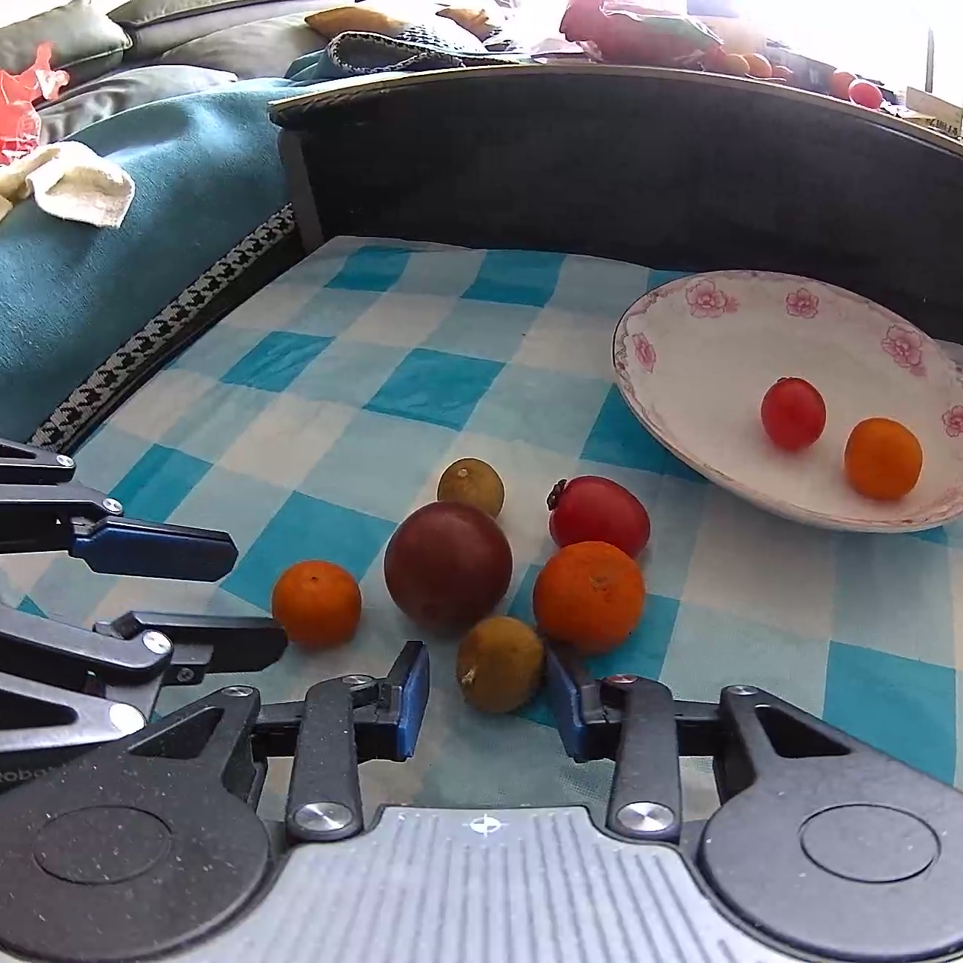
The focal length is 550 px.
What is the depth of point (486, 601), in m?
0.163
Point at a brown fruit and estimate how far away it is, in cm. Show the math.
Pixel: (470, 486)
Edge pixels: (441, 474), (505, 495)
Apparent size = √((505 - 441)² + (495 - 474)²) = 67 px
Actual size ≈ 2.4 cm
Distance from the camera = focal length · actual size / apparent size = 550 · 2.4 / 67 = 19.7 cm
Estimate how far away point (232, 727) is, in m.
0.075
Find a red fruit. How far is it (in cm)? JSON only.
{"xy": [792, 412], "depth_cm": 18.6}
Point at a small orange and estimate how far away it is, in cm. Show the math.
Pixel: (317, 602)
Edge pixels: (316, 560), (316, 650)
Apparent size = 650 - 560 = 90 px
Actual size ≈ 3.0 cm
Distance from the camera = focal length · actual size / apparent size = 550 · 3.0 / 90 = 18.3 cm
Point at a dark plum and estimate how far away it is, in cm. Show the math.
Pixel: (447, 564)
Edge pixels: (403, 611), (494, 520)
Apparent size = √((494 - 403)² + (611 - 520)²) = 129 px
Actual size ≈ 4.0 cm
Distance from the camera = focal length · actual size / apparent size = 550 · 4.0 / 129 = 17.1 cm
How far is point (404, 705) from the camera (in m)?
0.101
